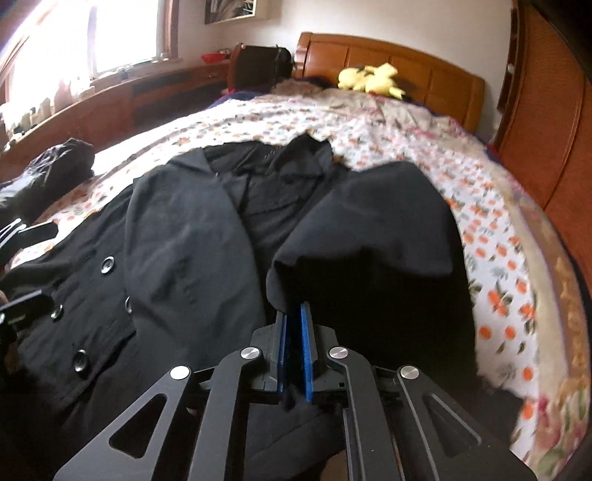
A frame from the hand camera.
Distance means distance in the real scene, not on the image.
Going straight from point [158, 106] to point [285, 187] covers 53 inches.
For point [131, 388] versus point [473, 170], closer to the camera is point [131, 388].
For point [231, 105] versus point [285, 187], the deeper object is point [231, 105].
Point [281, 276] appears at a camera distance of 5 inches.
